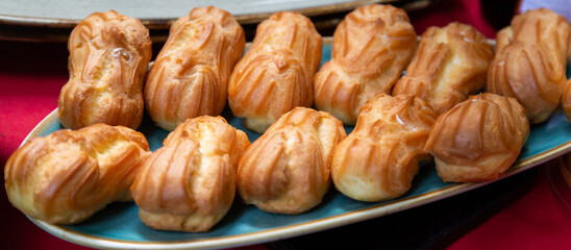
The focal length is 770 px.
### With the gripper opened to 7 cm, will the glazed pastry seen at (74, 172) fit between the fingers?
yes

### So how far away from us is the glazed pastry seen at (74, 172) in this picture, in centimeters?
37.5 cm

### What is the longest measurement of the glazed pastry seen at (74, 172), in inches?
2.9 in

